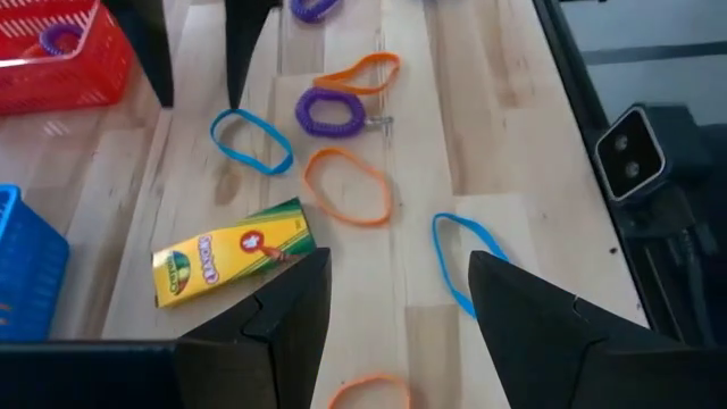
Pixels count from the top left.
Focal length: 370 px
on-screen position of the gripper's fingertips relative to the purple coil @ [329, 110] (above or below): below
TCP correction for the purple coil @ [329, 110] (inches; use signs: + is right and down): -1.5, -1.1
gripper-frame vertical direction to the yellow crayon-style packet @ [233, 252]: down
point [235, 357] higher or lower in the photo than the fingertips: lower
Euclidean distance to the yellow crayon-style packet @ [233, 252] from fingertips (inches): 5.7
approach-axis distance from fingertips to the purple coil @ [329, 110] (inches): 7.6
